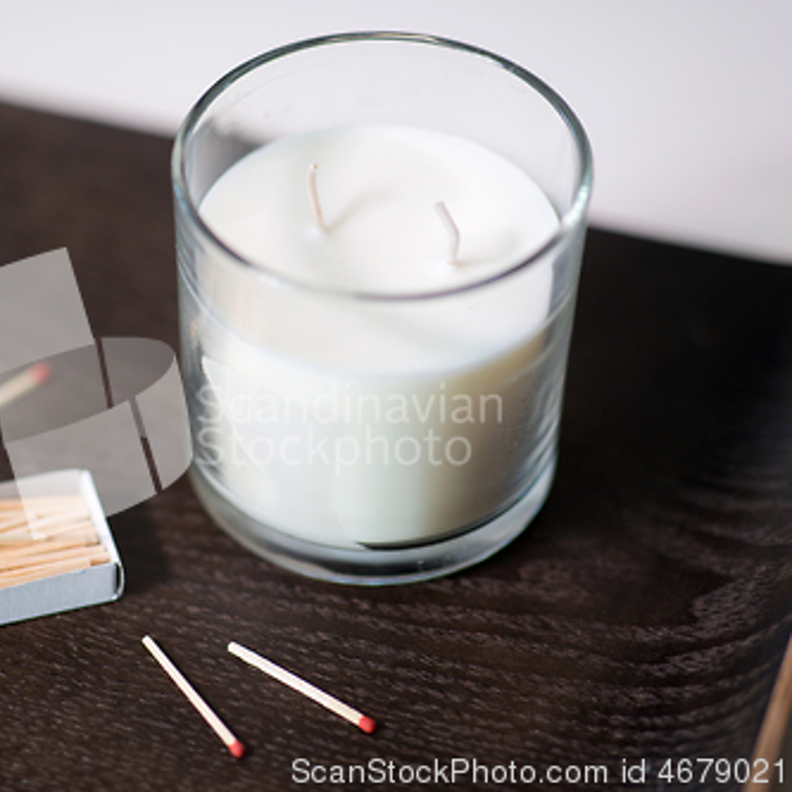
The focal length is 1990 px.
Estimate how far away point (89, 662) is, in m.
0.454
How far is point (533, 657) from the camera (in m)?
0.451
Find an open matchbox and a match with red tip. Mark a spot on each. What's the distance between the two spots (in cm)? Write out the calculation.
Open matchbox: at (20, 593), depth ≈ 45.4 cm
Match with red tip: at (303, 688), depth ≈ 44.5 cm
Offset in the image plane ≈ 6.7 cm
Depth offset = 45.4 − 44.5 = 0.9 cm
Straight-line distance = √(offset in the image plane² + depth offset²) = √(6.7² + 0.9²) = 6.8 cm
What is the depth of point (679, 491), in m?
0.485
